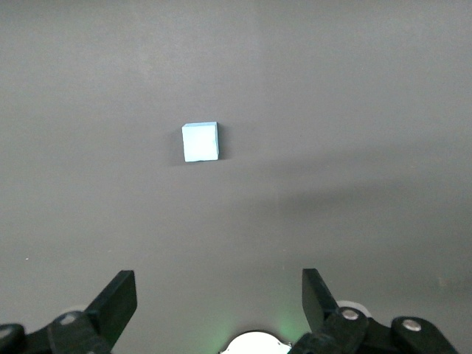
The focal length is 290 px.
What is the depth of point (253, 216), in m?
0.606
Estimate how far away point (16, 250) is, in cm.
62.2
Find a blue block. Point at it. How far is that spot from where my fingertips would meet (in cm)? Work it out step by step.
Where the fingertips would meet: at (220, 288), depth ≈ 16.4 cm
Blue block: at (200, 136), depth ≈ 50.3 cm
Forward = object depth - fingertip depth = 50.3 - 16.4 = 33.9 cm
Right of the fingertips ≈ -5.5 cm
Down from the fingertips ≈ -14.0 cm
Straight-line distance = sqrt(forward^2 + right^2 + down^2) = sqrt(33.9^2 + (-5.5)^2 + (-14.0)^2) = 37.1 cm
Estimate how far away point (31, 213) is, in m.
0.599
